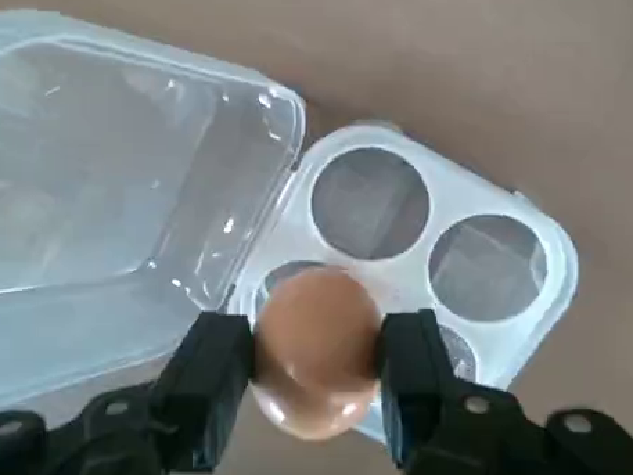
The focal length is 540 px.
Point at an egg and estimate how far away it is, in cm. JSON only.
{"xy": [313, 363], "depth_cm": 12.9}
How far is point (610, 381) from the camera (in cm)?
22.4
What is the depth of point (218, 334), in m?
0.125
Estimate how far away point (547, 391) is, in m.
0.228
